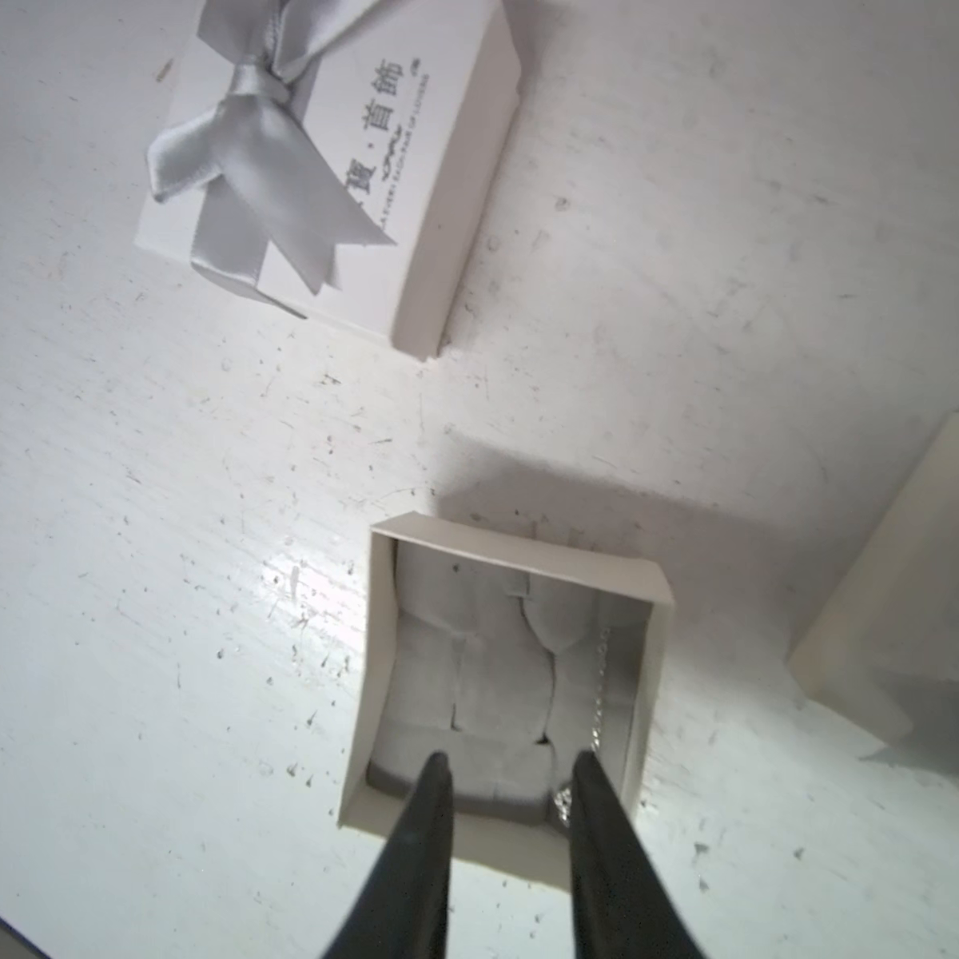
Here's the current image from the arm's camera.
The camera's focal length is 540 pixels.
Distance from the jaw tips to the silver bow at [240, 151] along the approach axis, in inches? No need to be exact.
3 inches

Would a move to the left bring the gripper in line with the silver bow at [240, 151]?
yes

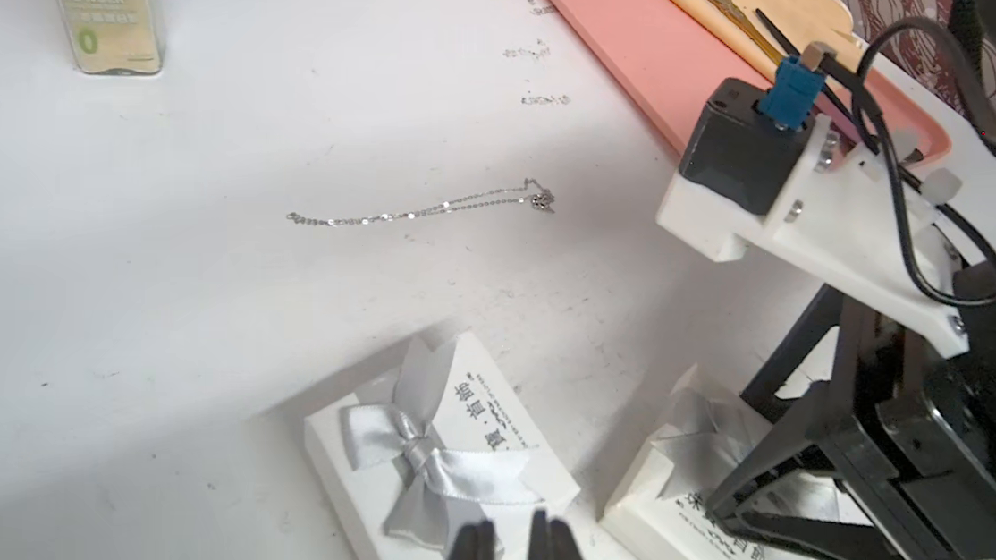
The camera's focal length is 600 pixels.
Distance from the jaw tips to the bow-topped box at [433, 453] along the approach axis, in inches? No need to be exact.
4 inches

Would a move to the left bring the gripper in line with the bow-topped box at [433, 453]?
yes

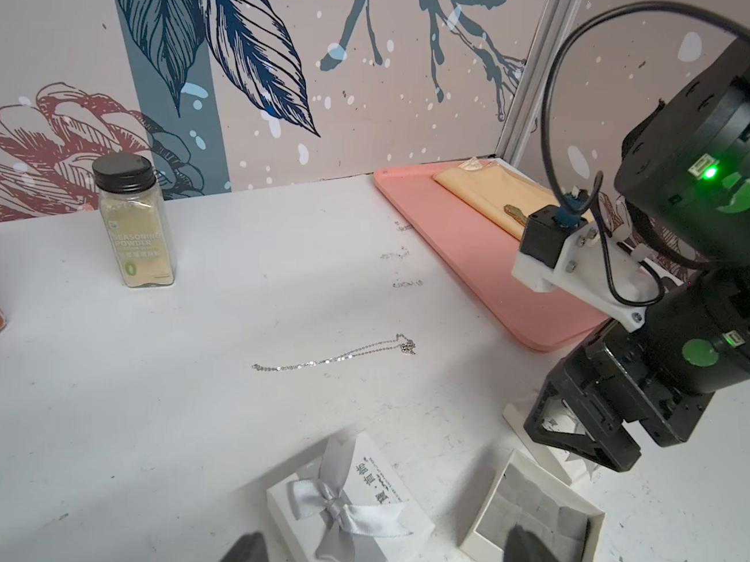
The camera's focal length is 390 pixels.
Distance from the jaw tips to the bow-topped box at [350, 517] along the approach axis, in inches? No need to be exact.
4 inches

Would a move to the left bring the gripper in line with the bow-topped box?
yes

